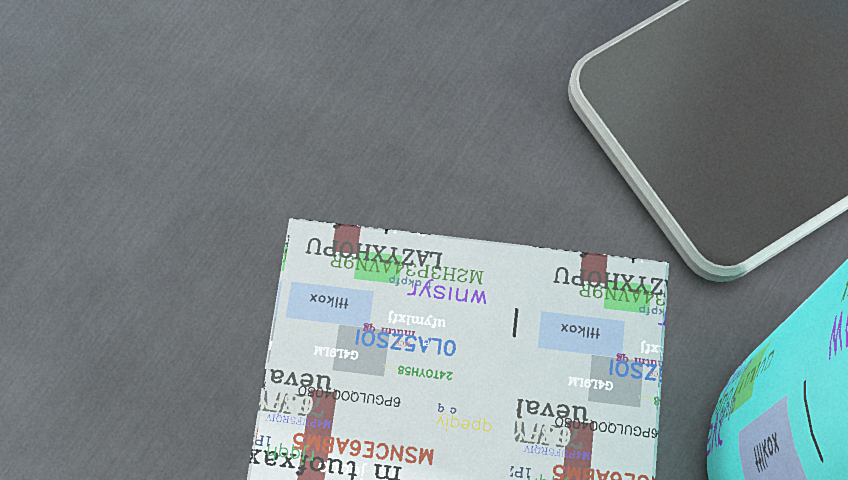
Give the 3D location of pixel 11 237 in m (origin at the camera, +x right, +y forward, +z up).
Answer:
(-0.103, 0.329, 0.001)

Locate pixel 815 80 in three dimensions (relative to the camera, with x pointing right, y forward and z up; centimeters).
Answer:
(9.9, 33.6, 4.0)

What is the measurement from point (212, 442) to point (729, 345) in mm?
127

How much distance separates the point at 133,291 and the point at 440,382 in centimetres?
8.4

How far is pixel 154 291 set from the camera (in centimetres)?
32.5

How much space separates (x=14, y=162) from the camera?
0.335 meters

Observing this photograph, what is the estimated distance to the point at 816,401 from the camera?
0.224m

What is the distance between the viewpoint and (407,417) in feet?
0.946

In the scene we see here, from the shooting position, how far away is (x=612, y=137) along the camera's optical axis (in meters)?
0.330

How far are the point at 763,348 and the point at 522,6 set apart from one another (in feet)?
0.392

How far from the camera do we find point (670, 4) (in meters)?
0.351

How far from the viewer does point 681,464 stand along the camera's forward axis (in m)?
0.312

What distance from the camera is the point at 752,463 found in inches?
10.51

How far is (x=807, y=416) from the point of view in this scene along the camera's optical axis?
0.752 ft

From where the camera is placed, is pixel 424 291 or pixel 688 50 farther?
pixel 688 50

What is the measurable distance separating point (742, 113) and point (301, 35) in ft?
0.378

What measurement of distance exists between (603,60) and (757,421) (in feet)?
0.369

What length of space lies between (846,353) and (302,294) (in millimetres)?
129

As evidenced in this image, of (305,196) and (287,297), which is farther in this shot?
(305,196)

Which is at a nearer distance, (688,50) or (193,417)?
(193,417)

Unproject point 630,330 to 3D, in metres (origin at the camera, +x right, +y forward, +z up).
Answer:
(0.046, 0.295, -0.020)
